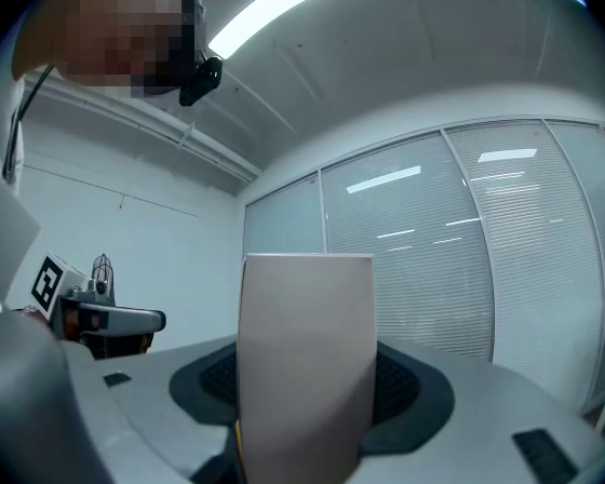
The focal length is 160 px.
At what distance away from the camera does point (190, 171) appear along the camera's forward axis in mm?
1770

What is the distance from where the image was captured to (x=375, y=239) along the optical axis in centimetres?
106.6

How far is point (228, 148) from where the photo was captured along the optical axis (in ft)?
5.252

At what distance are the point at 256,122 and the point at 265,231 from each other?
1.720 meters

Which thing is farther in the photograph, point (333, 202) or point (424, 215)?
point (333, 202)

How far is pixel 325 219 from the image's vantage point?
1.329 meters

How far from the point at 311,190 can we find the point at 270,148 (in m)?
1.092

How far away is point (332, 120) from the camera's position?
5.032ft

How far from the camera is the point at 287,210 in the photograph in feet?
5.267

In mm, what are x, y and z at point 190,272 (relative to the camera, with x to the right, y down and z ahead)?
(-1196, 318, 1535)

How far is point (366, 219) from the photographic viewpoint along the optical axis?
3.700 feet

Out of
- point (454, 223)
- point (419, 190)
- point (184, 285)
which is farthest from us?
point (184, 285)

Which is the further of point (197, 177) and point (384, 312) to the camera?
point (197, 177)

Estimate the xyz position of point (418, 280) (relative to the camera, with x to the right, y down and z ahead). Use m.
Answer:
(0.709, 0.229, 0.852)

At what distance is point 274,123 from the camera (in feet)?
6.997

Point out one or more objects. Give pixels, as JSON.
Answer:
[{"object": "folder", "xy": [307, 330]}]

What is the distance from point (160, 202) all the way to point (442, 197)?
249.5 centimetres

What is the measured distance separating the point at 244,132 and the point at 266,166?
83.4 centimetres
